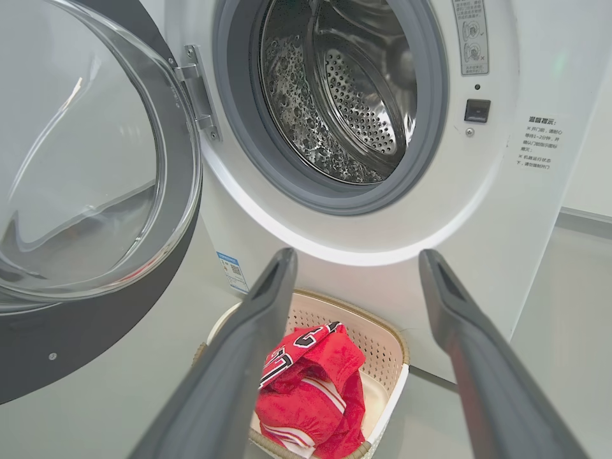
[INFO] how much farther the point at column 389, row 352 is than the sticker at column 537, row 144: 227 millimeters.
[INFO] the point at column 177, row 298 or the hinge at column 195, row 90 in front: The hinge at column 195, row 90.
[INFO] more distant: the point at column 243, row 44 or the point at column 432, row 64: The point at column 243, row 44.
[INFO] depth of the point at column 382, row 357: 494 millimeters.
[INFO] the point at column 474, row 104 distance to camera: 273 millimeters.
